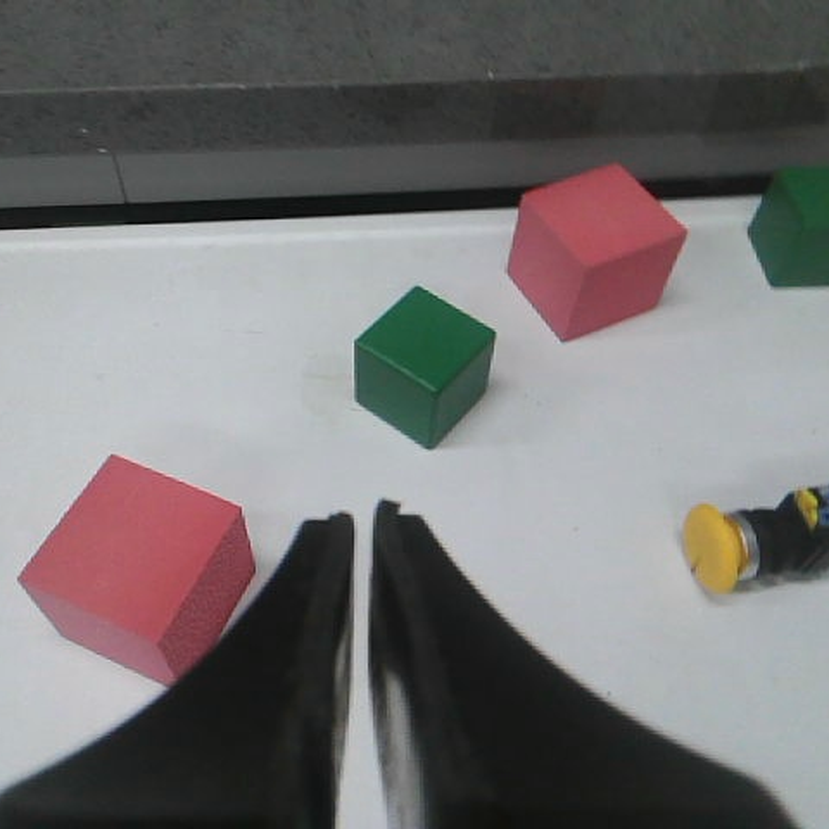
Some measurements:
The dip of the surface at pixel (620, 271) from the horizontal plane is 90°.
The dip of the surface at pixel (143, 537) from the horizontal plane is 2°.
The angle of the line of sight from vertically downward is 35°.
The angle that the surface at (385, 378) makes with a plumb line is 2°.
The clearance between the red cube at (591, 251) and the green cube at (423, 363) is 54 mm.
